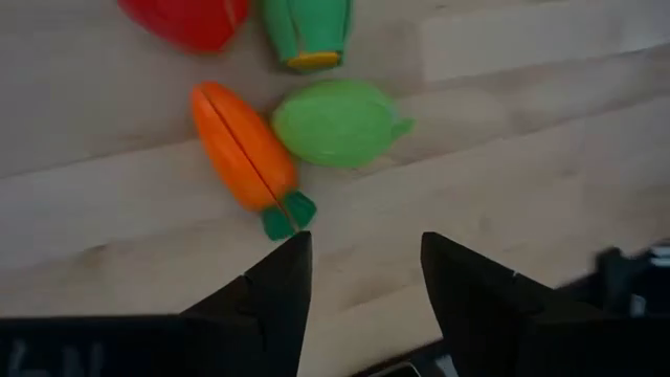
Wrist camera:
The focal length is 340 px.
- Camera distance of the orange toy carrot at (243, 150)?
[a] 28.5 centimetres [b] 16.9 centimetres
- [b] 16.9 centimetres
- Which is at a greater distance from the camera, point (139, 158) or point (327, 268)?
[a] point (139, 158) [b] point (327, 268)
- [b] point (327, 268)
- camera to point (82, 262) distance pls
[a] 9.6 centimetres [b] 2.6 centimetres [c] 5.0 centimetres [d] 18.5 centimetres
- [d] 18.5 centimetres
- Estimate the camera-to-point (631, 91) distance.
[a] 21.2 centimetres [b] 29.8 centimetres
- [b] 29.8 centimetres
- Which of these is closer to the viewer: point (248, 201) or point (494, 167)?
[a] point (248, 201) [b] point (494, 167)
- [a] point (248, 201)
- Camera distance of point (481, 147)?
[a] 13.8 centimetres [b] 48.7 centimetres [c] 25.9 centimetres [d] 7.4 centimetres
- [c] 25.9 centimetres
